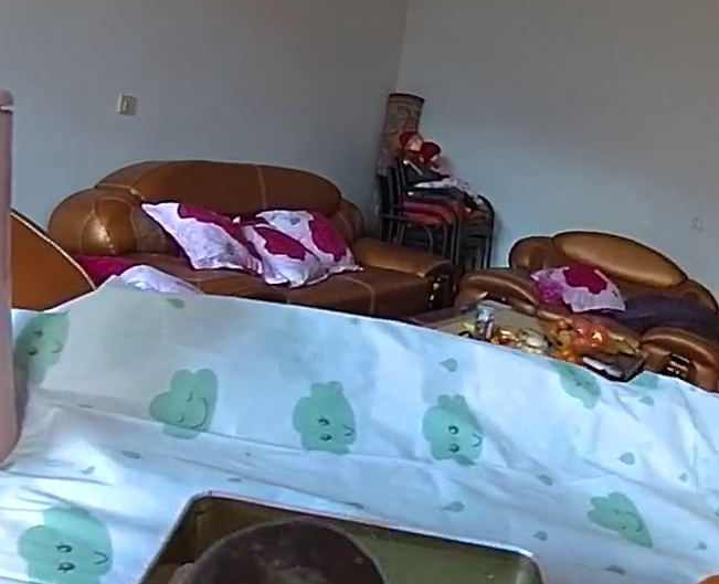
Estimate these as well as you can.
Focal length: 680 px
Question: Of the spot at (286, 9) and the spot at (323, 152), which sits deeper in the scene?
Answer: spot at (323, 152)

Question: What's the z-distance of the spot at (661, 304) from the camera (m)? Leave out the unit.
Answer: 3.61

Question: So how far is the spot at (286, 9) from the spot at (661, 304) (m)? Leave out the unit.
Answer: 2.68

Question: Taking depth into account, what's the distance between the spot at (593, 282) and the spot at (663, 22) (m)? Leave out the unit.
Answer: 2.04

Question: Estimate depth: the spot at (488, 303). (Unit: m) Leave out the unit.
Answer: 3.50

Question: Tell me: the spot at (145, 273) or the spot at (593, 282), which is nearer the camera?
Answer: spot at (145, 273)

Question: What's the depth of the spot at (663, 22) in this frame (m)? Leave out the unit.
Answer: 4.10

